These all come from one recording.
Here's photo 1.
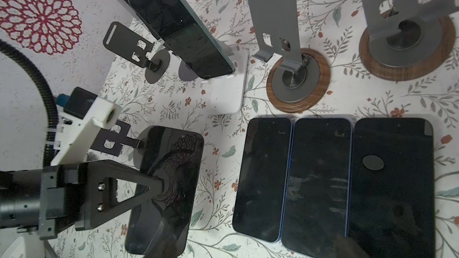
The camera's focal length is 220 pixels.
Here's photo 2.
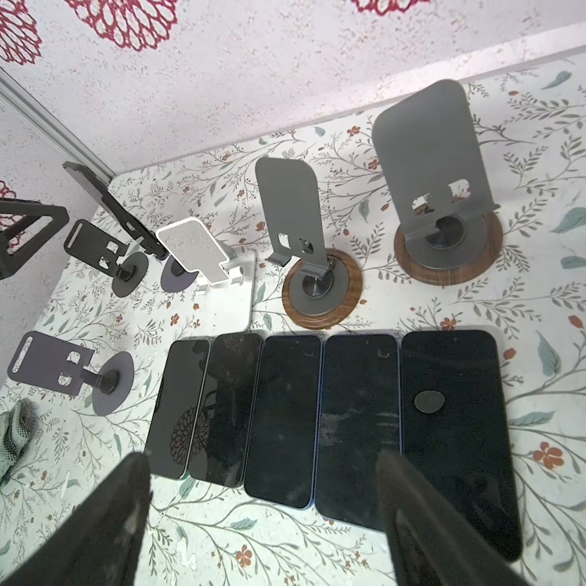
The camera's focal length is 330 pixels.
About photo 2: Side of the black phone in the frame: left.
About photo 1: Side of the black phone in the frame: right.
